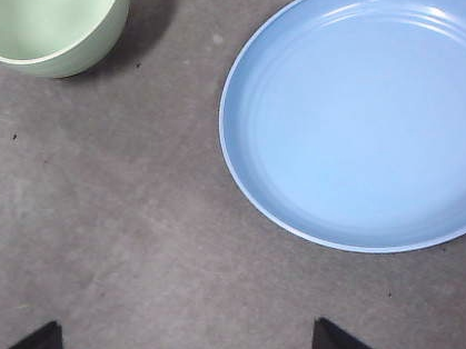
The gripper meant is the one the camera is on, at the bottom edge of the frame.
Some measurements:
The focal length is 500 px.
Operator: Along the approach axis only, how far from the fingertips to the plate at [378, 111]? Give it in centimetres. Reply in plain English.
Robot: 24.2 centimeters along the approach axis.
Operator: Left or right: which way must the jaws travel to line up with the plate? Reply in plain English.
Robot: Right for the plate.
Operator: From fingertips to the bowl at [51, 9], what's the distance? Give it in centimetres. Reply in plain English.
Robot: Looks like 41.1 centimeters.
Operator: For the plate, give the up-or-down offset from the gripper's boresight in the wrist image. Give it in centimetres. Reply in plain English.
Robot: The plate is 1.4 centimeters up.
